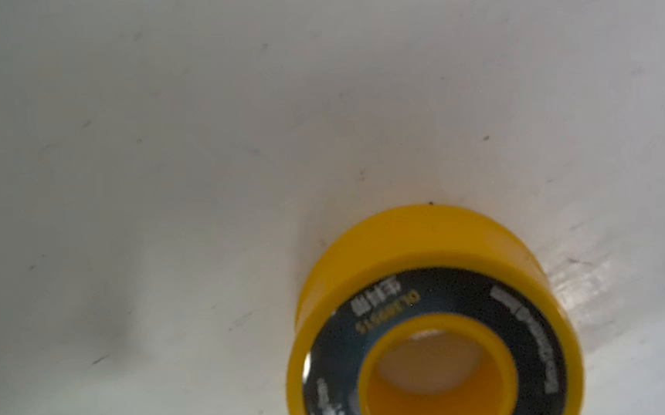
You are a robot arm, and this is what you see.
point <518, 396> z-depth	9.5 centimeters.
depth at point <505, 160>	9.7 centimeters.
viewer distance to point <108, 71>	9.9 centimeters.
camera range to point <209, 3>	9.3 centimeters.
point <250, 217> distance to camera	10.6 centimeters.
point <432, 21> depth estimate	9.0 centimeters.
